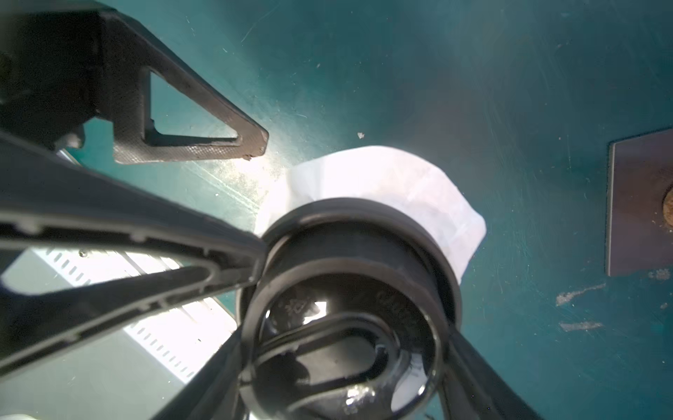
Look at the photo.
Looking at this photo, what's the depth of pixel <408, 91>? Give it in mm.
233

If I drew a straight line from pixel <238, 213> to pixel <108, 28>, how long would it be? Give it in mm.
193

I need to know if pixel <108, 28> is closer than 200 mm to the camera. (Y/N)
Y.

Please tell me the depth of pixel <442, 17> as seen from the camera. Give it in mm.
217

